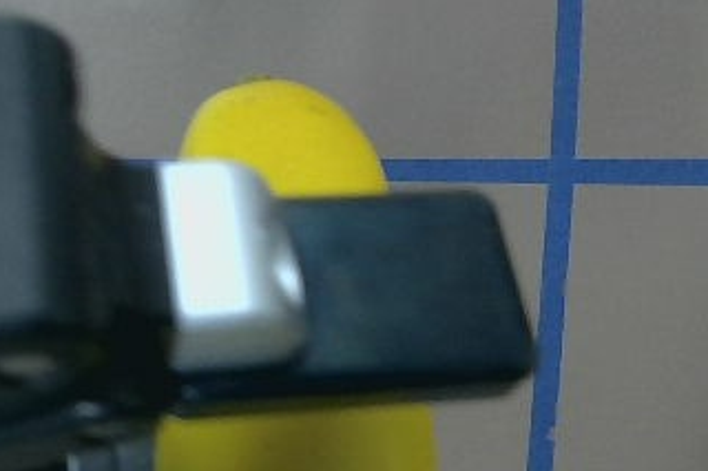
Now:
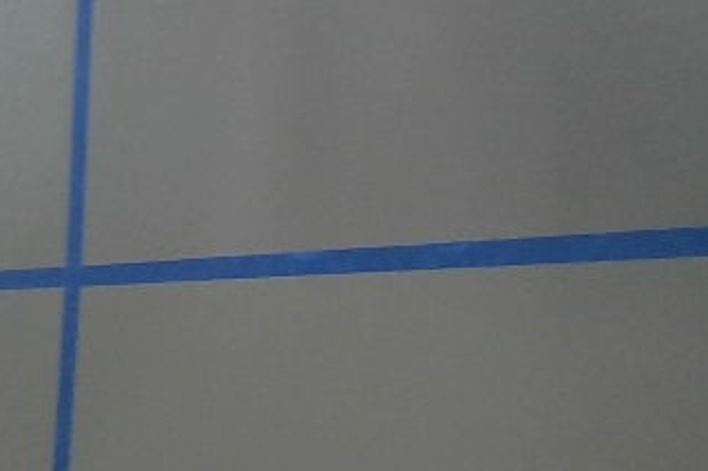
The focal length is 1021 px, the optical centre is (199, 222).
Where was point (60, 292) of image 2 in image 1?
[544, 188]
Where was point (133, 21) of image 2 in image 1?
out of view
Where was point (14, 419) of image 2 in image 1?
hidden
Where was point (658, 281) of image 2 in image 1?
out of view
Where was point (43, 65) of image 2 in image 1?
out of view
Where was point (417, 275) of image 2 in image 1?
out of view
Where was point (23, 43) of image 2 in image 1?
out of view
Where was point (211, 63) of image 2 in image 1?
out of view
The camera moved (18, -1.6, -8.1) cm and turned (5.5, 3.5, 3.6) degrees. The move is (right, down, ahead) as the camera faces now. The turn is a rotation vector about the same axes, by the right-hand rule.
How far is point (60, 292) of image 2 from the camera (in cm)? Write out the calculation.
Match in image 1: (544, 188)
Lens distortion: small
Corrected for the turn = (544, 188) rotated by (-5.5, -3.5, -3.6) degrees = (476, 266)
Shift in x = 476 - 60 = 416 px
Pixels from centre = 476 - 199 = 277 px
Depth = (focal length * move right - pixels from centre * move ahead) / shift = (1021 * 18 - 277 * (-8.1)) / 416 = (18378 - (-2243.7)) / 416 = 20621.7 / 416 = 49.6 cm
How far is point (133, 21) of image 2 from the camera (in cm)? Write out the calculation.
Match in image 1: out of view, so can't triangulate
Estimated depth ≈ 49.7 cm
